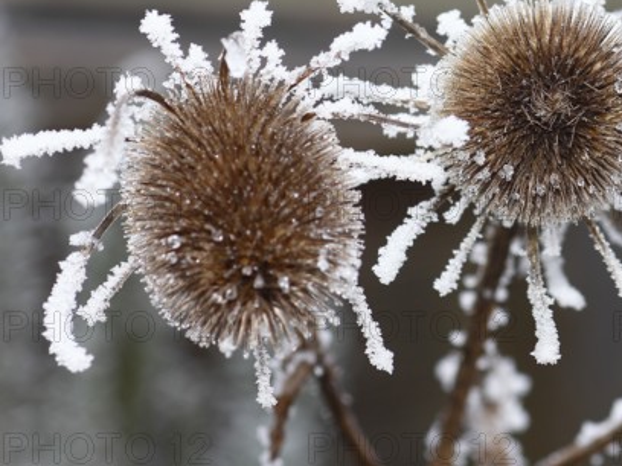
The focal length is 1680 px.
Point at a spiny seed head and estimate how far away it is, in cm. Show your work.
Pixel: (240, 212)
Endpoints: (200, 81), (279, 343)
Apparent size = √((279 - 200)² + (343 - 81)²) = 274 px
True size ≈ 4.8 cm
Depth = focal length × true size / apparent size = 1680 × 4.8 / 274 = 29.4 cm
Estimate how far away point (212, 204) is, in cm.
29.1
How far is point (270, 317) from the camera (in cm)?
29.6
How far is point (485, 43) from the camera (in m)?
0.31
